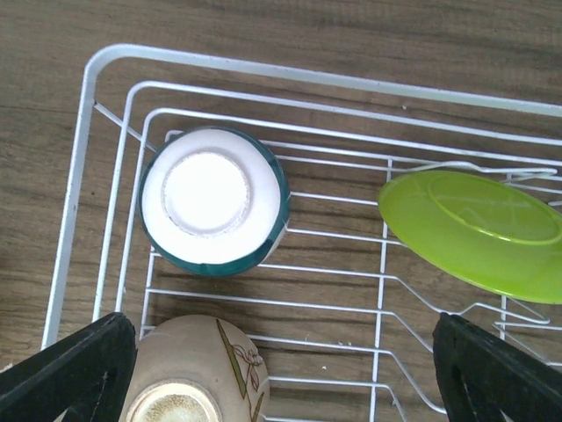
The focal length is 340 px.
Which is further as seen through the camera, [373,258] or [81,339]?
[373,258]

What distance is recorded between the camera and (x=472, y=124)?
1.086 feet

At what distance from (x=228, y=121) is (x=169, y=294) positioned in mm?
160

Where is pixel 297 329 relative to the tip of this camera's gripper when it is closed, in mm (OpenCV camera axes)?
(14, 68, 202)

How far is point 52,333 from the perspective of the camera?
0.569 ft

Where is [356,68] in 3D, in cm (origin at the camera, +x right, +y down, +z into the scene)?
(7.4, -13.6, 32.6)

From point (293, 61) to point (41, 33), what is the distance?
0.742ft

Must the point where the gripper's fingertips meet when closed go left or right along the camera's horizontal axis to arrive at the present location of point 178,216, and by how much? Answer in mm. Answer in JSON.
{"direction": "left", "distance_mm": 66}

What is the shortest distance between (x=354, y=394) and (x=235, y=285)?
140 millimetres

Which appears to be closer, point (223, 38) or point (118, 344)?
point (118, 344)

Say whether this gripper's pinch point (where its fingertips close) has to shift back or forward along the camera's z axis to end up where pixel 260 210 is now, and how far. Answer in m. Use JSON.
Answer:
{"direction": "forward", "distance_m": 0.133}

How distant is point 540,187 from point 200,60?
331 millimetres

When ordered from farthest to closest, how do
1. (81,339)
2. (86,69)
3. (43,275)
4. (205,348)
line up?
(43,275) → (205,348) → (86,69) → (81,339)

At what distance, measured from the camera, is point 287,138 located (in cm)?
31.2

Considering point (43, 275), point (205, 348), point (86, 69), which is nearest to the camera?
point (86, 69)

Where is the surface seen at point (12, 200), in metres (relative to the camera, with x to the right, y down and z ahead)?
(-0.225, -0.008, 0.285)

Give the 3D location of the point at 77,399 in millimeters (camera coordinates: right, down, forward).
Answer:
(-45, 42, 75)

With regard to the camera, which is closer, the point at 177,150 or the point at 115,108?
the point at 177,150

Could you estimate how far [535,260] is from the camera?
193 mm

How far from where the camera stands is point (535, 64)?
0.344 meters

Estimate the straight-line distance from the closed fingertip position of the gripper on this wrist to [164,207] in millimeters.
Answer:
149

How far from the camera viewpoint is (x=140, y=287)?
28.9 centimetres

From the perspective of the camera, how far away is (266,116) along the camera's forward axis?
1.028ft

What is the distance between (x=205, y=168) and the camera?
223 millimetres

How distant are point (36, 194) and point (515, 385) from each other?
1.114ft

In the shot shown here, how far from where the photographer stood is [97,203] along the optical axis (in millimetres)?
292

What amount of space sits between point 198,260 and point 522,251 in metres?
0.197
